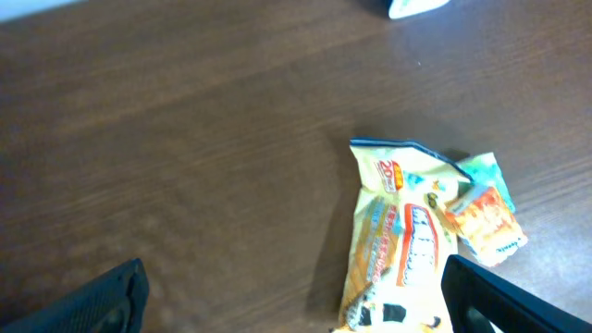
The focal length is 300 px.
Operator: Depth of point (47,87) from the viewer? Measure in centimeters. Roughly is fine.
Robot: 34 cm
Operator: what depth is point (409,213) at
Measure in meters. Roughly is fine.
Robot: 0.31 m
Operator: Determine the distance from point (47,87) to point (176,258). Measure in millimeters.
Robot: 246 mm
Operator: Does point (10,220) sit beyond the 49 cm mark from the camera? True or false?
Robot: False
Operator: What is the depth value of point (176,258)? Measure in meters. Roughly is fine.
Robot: 0.33 m
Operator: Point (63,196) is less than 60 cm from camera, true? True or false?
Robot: True
